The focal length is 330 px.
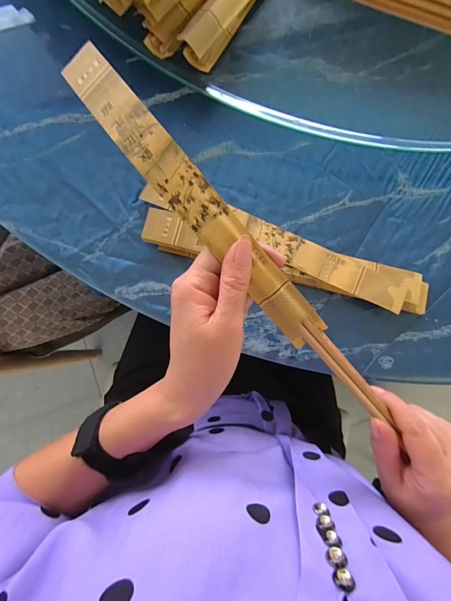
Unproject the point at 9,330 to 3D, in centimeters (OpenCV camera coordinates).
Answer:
(-34.1, 4.7, 52.1)

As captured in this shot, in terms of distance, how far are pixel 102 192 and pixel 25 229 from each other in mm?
79

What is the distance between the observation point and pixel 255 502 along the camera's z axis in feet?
0.72

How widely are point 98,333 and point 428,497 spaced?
964 millimetres

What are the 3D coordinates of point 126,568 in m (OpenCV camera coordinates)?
(-0.053, 0.145, 0.179)

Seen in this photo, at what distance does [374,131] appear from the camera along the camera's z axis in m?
0.36

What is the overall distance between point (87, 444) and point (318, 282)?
23.7 cm

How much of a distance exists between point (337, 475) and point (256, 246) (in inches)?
8.24

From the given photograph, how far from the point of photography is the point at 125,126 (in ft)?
0.71

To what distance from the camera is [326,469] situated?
288 mm

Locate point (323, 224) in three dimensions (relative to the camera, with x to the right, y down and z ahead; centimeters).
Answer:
(9.9, -7.7, 33.4)

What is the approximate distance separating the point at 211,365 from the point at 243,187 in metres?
0.20

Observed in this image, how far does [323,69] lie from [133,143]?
9.92 inches

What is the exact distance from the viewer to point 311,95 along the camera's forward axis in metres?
0.35

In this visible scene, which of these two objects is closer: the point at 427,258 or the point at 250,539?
the point at 250,539

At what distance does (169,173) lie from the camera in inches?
8.43

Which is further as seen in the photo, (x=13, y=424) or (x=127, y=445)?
(x=13, y=424)

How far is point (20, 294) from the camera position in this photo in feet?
1.68

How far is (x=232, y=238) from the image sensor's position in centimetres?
21.9

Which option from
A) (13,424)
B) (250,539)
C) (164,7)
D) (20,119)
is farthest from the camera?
(13,424)

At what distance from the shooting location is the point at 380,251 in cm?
33.3

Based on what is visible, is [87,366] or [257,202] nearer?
[257,202]

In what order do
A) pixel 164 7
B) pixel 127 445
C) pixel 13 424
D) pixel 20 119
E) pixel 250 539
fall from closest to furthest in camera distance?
pixel 250 539, pixel 127 445, pixel 164 7, pixel 20 119, pixel 13 424
